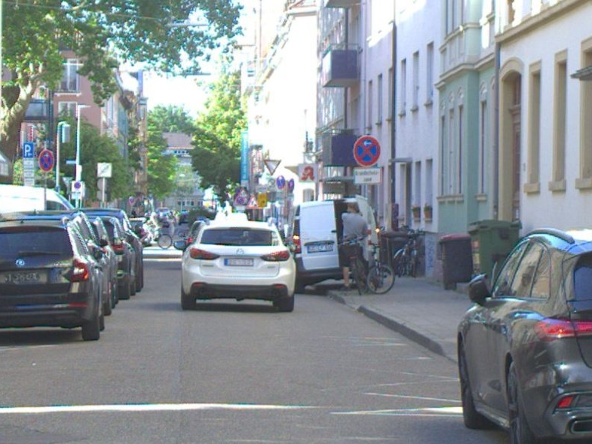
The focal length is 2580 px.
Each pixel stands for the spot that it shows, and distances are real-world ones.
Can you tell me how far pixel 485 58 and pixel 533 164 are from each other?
498 centimetres

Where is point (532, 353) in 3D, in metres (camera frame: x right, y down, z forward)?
(1.46, 0.81, 16.01)

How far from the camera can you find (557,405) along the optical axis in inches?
596

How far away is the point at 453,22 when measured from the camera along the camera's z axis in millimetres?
61832

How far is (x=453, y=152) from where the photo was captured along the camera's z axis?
62490 mm

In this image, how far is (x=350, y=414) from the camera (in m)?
19.2

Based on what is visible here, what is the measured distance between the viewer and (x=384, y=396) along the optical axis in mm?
21378

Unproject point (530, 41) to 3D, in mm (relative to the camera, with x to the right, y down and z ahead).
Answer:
(4181, -3212, 46339)

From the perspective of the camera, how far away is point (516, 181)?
49189 millimetres

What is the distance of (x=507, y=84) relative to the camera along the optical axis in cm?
5069

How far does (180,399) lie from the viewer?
20.4m

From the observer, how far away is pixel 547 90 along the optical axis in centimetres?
4393

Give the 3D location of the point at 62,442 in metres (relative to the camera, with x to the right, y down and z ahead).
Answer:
(-1.50, 1.40, 16.46)

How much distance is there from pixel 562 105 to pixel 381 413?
24099mm
